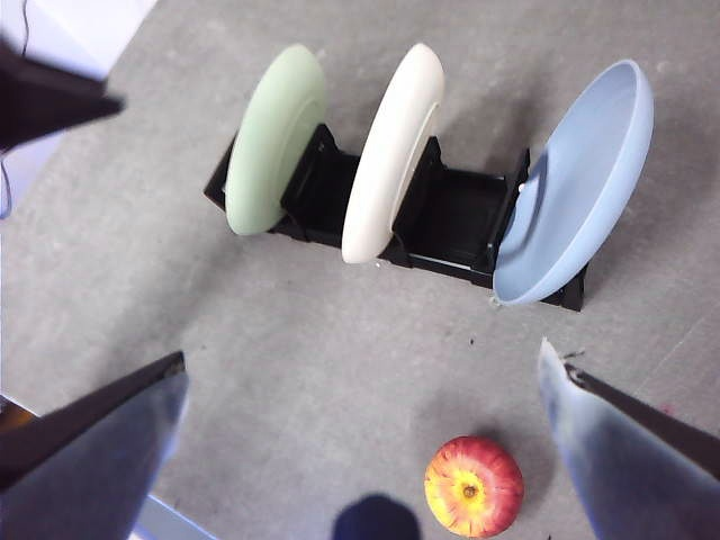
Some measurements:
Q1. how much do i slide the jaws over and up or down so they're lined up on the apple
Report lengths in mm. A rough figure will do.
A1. 75 mm right and 199 mm down.

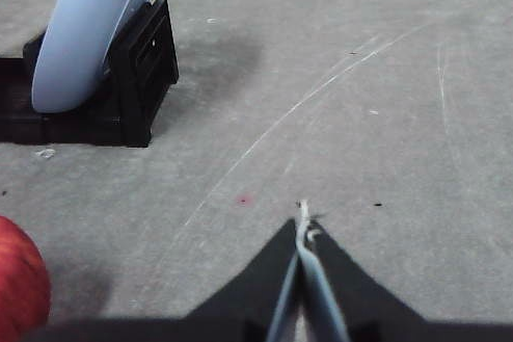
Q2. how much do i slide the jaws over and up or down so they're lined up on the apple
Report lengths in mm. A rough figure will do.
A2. 116 mm left and 47 mm down.

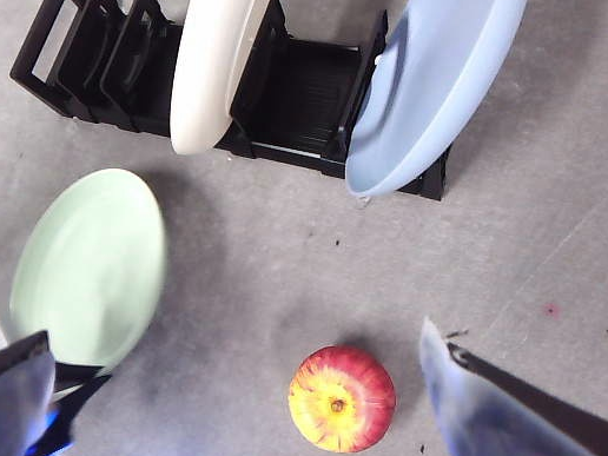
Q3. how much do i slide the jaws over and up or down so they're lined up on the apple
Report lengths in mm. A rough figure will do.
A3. 66 mm right and 146 mm down.

